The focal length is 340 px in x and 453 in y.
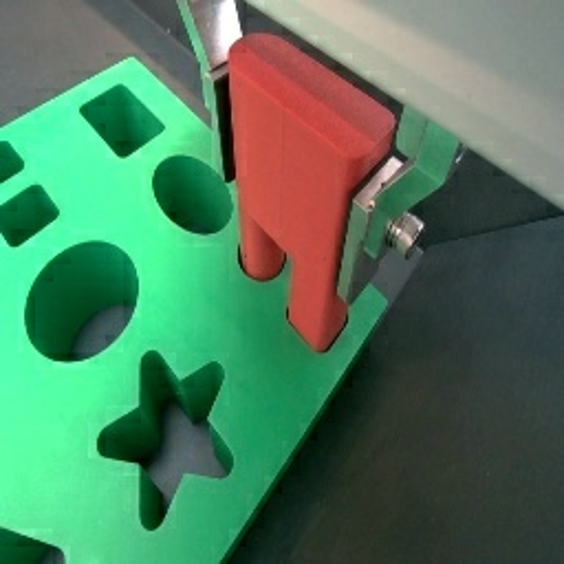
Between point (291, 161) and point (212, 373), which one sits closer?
point (291, 161)

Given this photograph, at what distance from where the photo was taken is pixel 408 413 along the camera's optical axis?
0.539 feet

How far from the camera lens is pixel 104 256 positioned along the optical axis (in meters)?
0.19

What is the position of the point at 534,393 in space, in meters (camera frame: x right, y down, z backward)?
(0.103, 0.033, -0.136)

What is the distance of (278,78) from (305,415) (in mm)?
104

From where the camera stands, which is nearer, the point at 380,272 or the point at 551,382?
the point at 551,382

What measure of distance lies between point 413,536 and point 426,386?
5.9cm

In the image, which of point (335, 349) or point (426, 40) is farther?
point (335, 349)

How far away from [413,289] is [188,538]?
177 millimetres

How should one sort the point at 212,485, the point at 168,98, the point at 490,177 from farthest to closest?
the point at 168,98, the point at 490,177, the point at 212,485

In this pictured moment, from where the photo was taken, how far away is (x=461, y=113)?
6.9cm

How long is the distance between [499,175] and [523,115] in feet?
0.60

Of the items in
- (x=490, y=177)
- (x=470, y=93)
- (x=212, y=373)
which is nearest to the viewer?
(x=470, y=93)

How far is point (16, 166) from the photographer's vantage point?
21.7 centimetres

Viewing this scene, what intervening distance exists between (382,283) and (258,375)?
12.7cm

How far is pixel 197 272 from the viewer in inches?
7.10

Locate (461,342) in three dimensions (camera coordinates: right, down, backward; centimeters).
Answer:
(9.5, 2.3, -17.5)

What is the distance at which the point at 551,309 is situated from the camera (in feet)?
0.52

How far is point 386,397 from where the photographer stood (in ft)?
0.59

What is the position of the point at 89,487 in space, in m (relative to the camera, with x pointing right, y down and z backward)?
(-0.073, 0.061, -0.134)

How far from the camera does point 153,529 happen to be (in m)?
0.14

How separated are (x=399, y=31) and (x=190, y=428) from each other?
0.575ft

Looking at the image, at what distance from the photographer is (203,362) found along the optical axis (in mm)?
160
